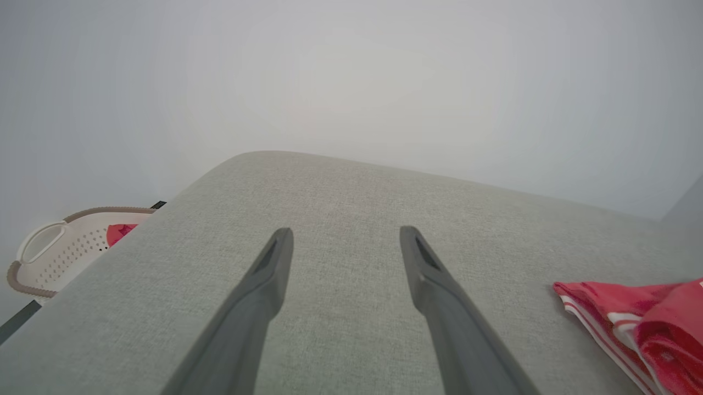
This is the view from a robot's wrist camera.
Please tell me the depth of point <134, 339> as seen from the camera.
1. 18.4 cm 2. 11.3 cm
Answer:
1
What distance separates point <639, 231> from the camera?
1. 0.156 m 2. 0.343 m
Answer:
2
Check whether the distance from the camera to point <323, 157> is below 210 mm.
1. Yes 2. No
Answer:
2
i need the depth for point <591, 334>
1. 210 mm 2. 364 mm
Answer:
1
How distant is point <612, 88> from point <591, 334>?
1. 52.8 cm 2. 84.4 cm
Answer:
1
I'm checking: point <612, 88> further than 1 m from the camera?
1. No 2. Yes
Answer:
1
